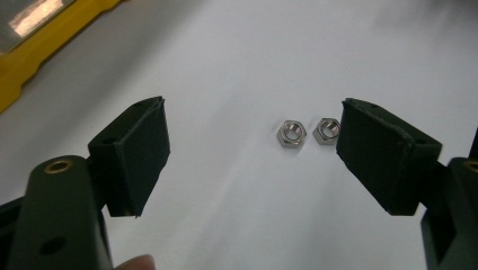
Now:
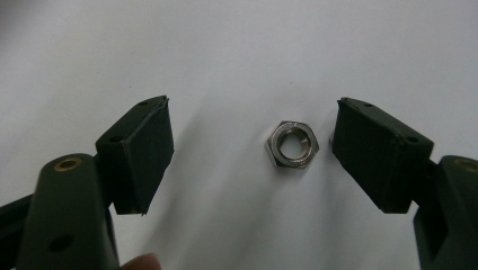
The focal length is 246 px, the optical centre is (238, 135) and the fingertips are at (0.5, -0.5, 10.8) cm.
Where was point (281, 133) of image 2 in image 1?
[286, 128]
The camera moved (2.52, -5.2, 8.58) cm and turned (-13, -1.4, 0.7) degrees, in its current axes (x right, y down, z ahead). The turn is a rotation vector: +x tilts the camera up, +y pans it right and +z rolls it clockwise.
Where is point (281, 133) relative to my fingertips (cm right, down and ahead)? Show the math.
Same point in image 1: (286, 128)
Lens distortion: small
Without the rotation = (286, 128) rotated by (13, 1.4, -0.7) degrees = (294, 70)
Disparity in y = 70 − 133 = -63 px
Pixels from centre = 70 − 135 = -65 px
Depth = (focal length × move down − pixels from centre × move ahead) / disparity = (246 × (-5.2) − (-65) × 8.58) / (-63) = (-1279.2 − (-557.7)) / (-63) = -721.5 / (-63) = 11.5 cm
Right of the camera = (x − centre x) × depth / focal length = (281 − 238) × 11.5 / 246 = 2.0 cm
Down from the camera = (y − centre y) × depth / focal length = (133 − 135) × 11.5 / 246 = -0.1 cm
Offset = (right, down, depth) − fingertips = (2.0, -0.1, 11.5) − (0.5, -0.5, 10.8) = (1.5, 0.4, 0.7) cm
Between the fingers? maybe
